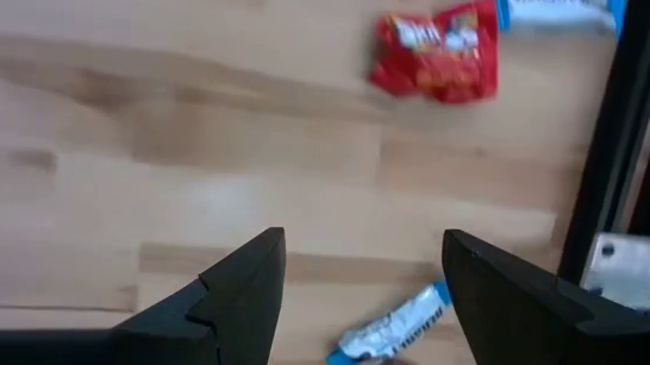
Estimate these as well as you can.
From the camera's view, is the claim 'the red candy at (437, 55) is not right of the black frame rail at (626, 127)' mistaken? no
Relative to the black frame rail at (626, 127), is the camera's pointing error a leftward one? yes
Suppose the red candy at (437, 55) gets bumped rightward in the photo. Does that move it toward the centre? no
